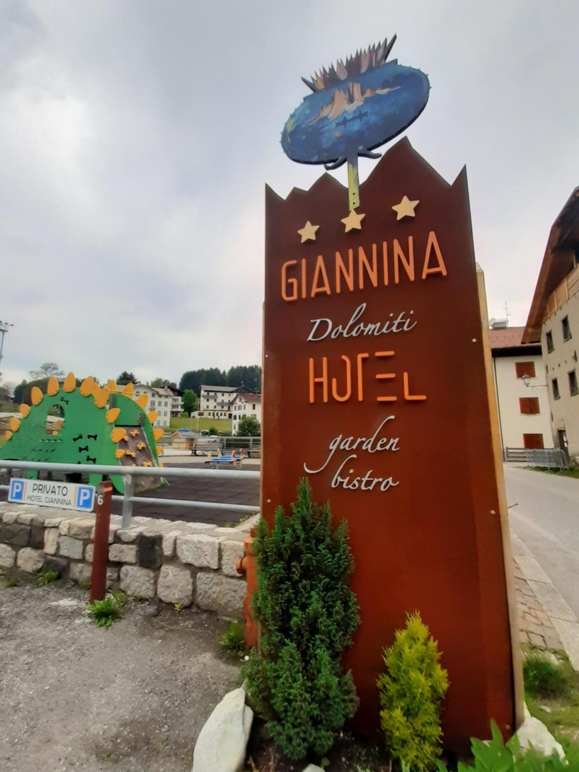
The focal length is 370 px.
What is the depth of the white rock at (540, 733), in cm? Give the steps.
Opposite edges: (523, 709), (564, 757)
Physical size ≈ 27.3 cm
Size in pixels = √((564 − 523)² + (757 − 709)²) = 63 px
Depth = focal length × physical size / size in pixels = 370 × 27.3 / 63 = 160.3 cm
